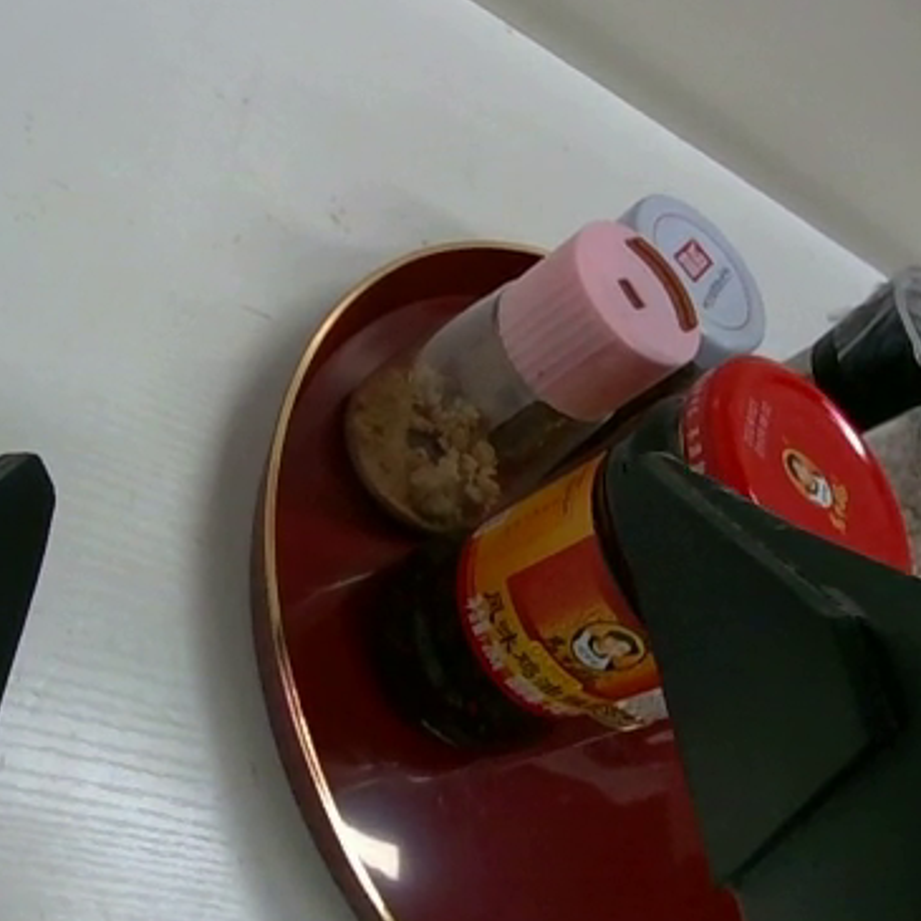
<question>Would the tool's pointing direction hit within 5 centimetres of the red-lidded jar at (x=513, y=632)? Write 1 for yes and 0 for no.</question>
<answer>0</answer>
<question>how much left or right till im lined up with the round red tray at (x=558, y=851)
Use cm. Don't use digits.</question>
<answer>six centimetres right</answer>
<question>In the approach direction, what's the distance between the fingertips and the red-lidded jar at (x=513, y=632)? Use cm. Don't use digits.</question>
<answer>two centimetres</answer>
